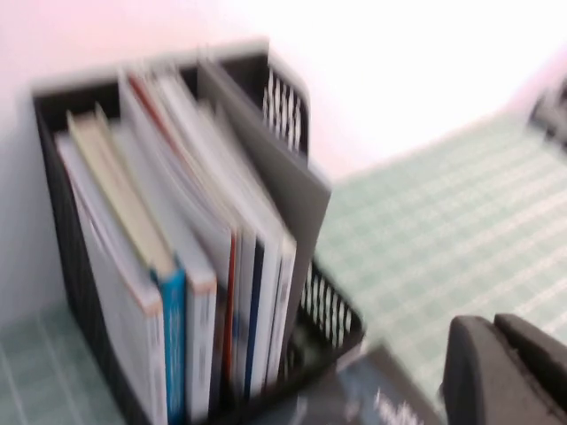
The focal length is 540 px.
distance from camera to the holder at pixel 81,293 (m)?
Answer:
0.584
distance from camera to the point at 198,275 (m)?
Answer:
0.392
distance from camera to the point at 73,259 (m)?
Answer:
0.559
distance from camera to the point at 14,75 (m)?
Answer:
0.451
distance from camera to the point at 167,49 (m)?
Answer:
0.534
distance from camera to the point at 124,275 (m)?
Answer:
0.398
